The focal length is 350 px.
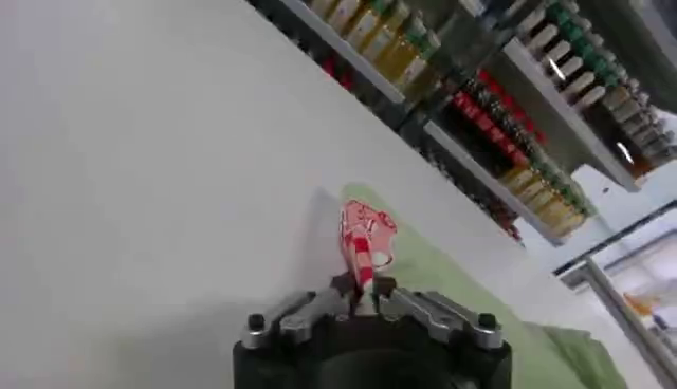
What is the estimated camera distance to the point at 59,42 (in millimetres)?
191

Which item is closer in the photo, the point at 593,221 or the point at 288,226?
the point at 288,226

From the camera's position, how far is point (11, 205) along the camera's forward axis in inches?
4.94

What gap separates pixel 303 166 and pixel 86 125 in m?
0.15

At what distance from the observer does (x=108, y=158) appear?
16.6cm

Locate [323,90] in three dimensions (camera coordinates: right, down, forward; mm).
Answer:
(-21, -137, 441)

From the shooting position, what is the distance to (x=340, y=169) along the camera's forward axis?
0.33 m

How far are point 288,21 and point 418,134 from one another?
690 millimetres

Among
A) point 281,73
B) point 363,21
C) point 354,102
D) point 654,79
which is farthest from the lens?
point 654,79

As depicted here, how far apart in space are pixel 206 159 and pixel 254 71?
160 millimetres

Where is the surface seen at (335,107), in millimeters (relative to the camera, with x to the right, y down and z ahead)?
(-4, -114, 435)

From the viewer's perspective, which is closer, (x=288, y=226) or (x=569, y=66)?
(x=288, y=226)

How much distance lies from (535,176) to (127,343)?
1501 mm

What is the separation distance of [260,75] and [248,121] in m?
0.09

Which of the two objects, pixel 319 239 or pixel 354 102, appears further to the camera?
pixel 354 102

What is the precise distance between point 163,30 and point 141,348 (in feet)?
0.82

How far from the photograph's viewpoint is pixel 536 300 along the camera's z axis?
499 millimetres

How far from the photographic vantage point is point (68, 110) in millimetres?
167

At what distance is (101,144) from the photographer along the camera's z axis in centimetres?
16.8

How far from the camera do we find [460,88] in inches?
42.95

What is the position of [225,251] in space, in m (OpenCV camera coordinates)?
(-0.058, 0.027, 0.179)

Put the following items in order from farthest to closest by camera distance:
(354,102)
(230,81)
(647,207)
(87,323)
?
(647,207) → (354,102) → (230,81) → (87,323)

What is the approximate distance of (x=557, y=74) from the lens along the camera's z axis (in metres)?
1.19
